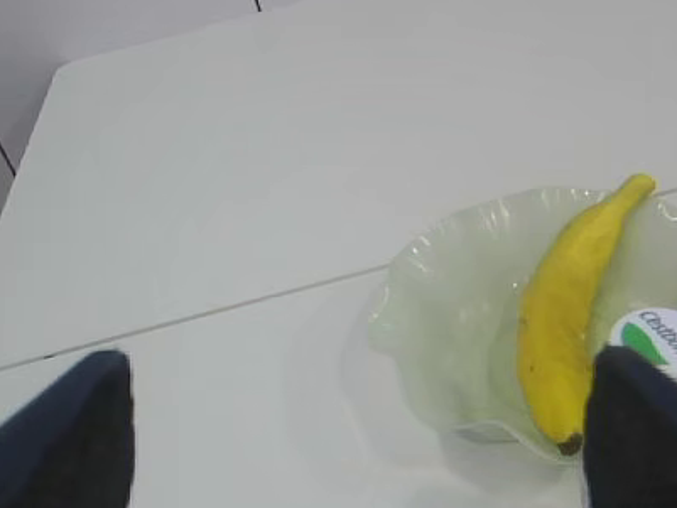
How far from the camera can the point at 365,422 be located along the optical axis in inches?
20.02

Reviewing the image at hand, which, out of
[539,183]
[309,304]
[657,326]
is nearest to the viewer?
[657,326]

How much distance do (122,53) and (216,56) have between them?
153 millimetres

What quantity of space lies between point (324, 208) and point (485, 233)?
17.8cm

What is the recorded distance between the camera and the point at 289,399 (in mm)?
536

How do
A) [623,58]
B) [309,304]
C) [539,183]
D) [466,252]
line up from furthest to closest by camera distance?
[623,58] > [539,183] > [309,304] > [466,252]

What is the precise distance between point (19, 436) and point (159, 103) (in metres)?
0.862

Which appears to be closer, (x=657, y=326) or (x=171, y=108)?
(x=657, y=326)

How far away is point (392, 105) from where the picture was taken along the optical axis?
80.3 cm

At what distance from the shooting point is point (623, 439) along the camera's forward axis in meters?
0.106

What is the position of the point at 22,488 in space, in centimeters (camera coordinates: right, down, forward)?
(-3.2, 2.4, 8.7)

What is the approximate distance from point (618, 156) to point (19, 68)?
77.3 cm

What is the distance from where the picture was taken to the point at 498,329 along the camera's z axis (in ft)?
1.754

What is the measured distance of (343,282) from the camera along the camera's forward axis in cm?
61.3

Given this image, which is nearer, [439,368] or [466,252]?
[439,368]

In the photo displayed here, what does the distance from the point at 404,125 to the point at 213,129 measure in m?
0.206

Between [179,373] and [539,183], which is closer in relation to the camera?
[179,373]

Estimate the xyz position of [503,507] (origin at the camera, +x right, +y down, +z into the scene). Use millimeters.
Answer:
(86, 131, 445)

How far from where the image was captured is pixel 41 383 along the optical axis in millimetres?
598

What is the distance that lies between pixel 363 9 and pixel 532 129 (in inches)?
14.73

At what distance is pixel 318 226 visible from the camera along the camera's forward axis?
26.51 inches

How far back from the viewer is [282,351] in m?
0.571

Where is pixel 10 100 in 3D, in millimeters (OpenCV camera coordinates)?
(-433, -204, 1092)
